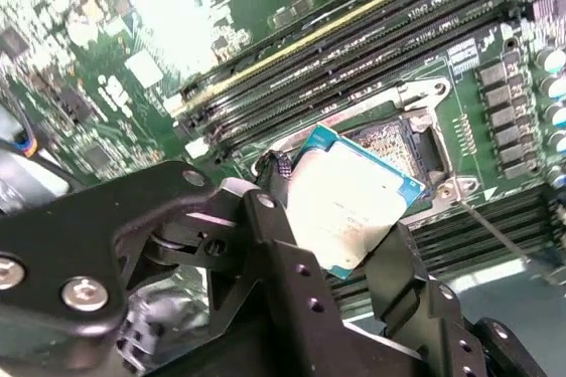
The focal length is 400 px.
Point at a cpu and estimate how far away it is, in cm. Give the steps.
Location: (352, 196)
Edge pixels: (297, 153), (384, 236)
Span in pixels = sqrt((384 - 297)^2 + (236 - 153)^2) = 120 px
Actual span ≈ 4.6 cm
Distance from the camera = focal length * actual span / span in pixels = 400 * 4.6 / 120 = 15.3 cm
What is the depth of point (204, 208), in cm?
10.8
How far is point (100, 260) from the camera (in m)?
0.070
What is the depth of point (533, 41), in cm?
16.6
